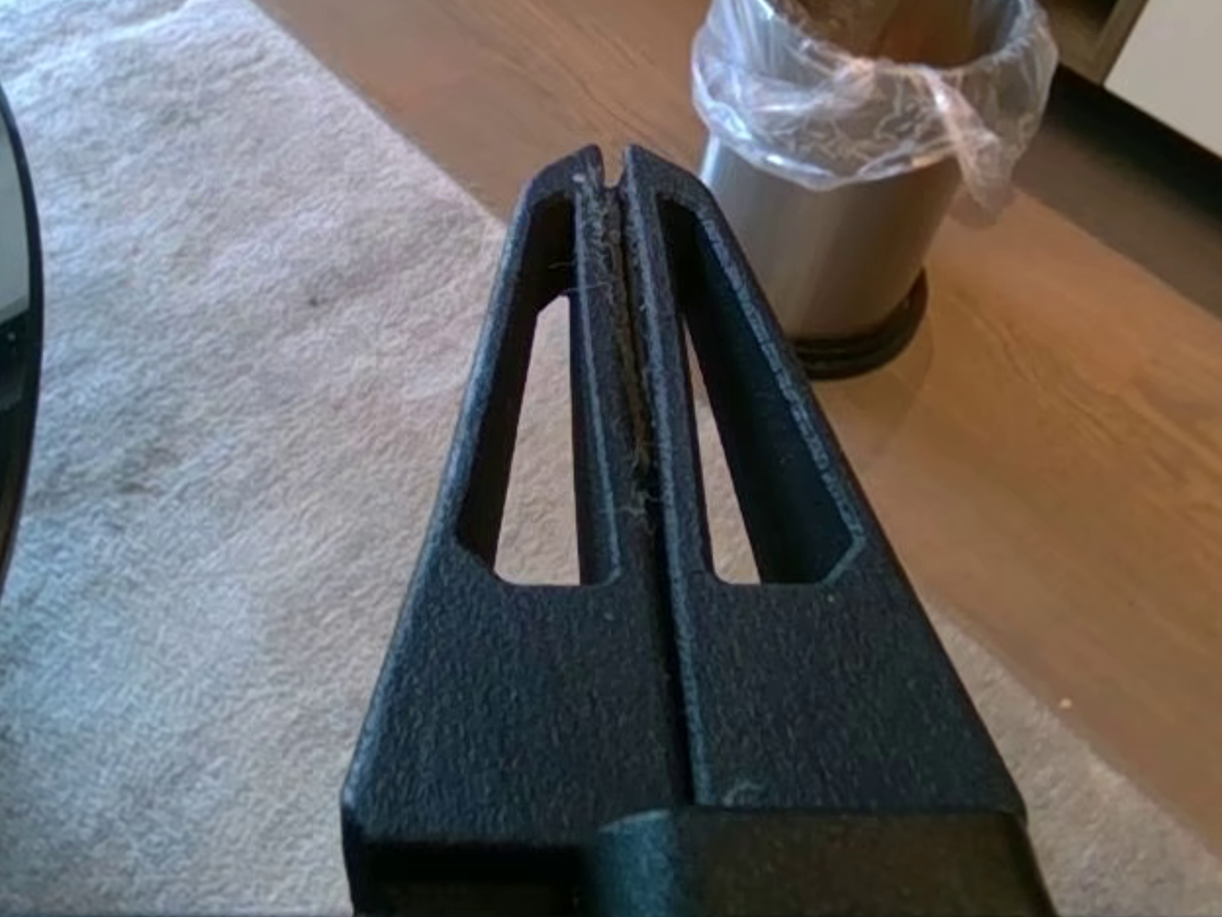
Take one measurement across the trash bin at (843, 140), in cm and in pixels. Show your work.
True size ≈ 21.0 cm
Edges: (695, 95), (1007, 190)
Apparent size = √((1007 - 695)² + (190 - 95)²) = 326 px
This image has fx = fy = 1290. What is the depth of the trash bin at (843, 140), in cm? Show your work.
Depth = focal length × true size / apparent size = 1290 × 21.0 / 326 = 83.1 cm
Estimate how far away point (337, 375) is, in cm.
100.6
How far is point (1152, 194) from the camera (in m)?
1.217
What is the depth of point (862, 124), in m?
0.794
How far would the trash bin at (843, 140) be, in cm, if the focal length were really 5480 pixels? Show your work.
Depth = focal length × true size / apparent size = 5480 × 21.0 / 326 = 353.0 cm
